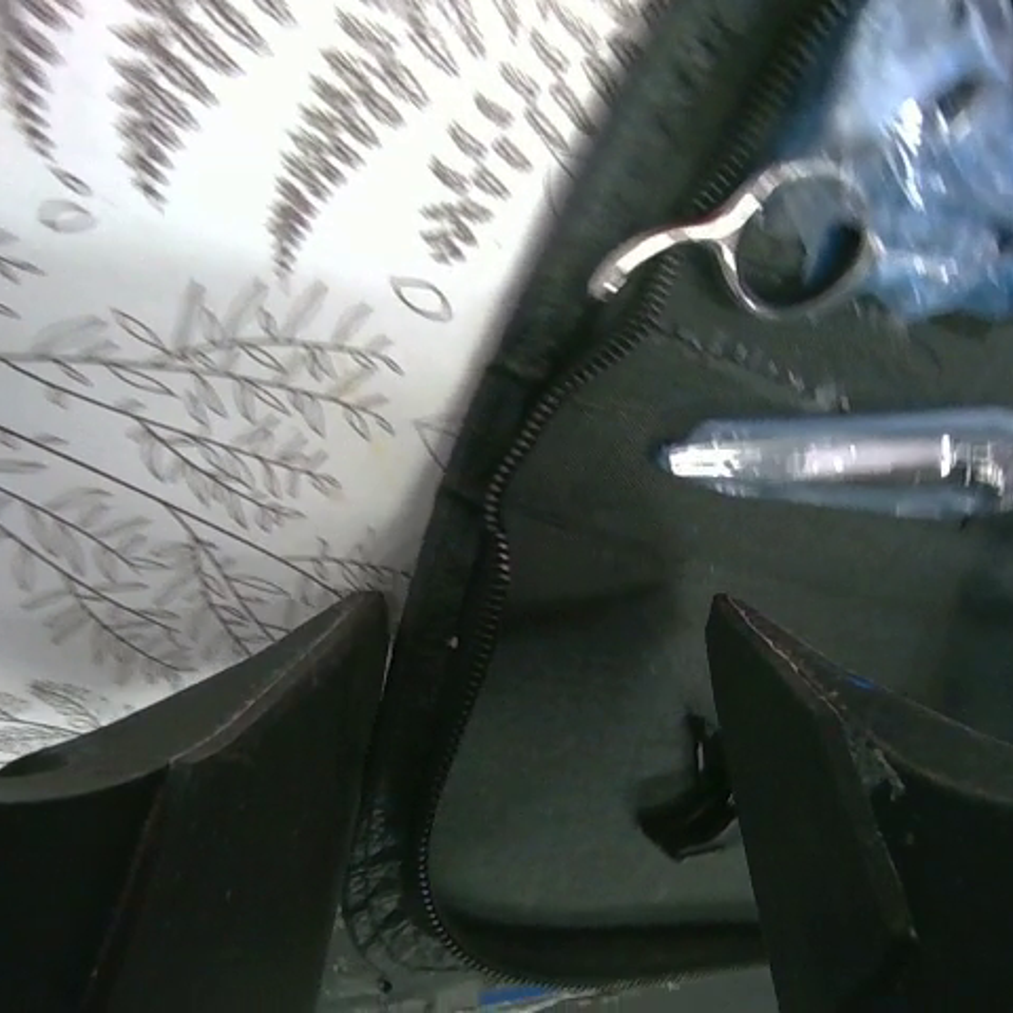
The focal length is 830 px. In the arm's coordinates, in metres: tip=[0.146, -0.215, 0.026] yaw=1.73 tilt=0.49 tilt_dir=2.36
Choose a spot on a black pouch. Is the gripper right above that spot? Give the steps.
Black pouch: pixel (549, 843)
Going straight down, the gripper lands at: (537, 601)
Gap right in the image ≈ 0.000 m
Gap up in the image ≈ -0.068 m
Image right, in the arm's axes = (cos(yaw), sin(yaw)) = (cos(1.73), sin(1.73)) = (-0.159, 0.987)
Image up, in the arm's axes = (-sin(yaw), cos(yaw)) = (-0.987, -0.159)
Move = gap right × image right + gap up × image up = 0.000 × (-0.159, 0.987) + (-0.068) × (-0.987, -0.159) = (0.067, 0.011) m
Target = tip + move = (0.146, -0.215) + (0.067, 0.011) = (0.213, -0.204) m
Distance to move = √(0.067² + 0.011²) = 0.068 m
Lined up (within 0.02 m)? 0.068 ≥ 0.02, so no
